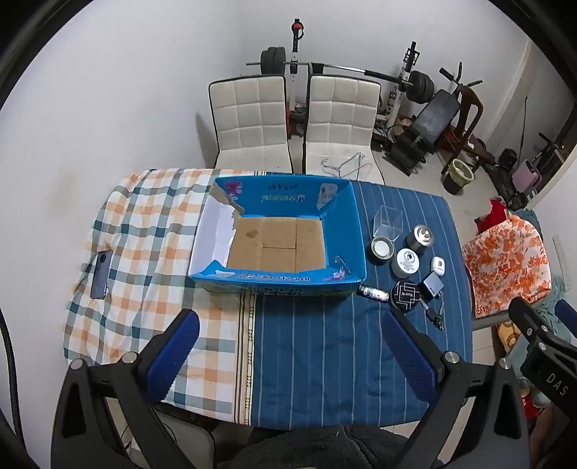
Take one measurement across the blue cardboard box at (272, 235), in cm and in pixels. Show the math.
Physical size ~ 34.1 cm
Opposite edges: (195, 235), (361, 235)
Size in pixels = 361 - 195 = 166 px
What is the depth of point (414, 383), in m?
0.072
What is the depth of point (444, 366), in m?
0.061
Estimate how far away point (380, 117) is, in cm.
184.5
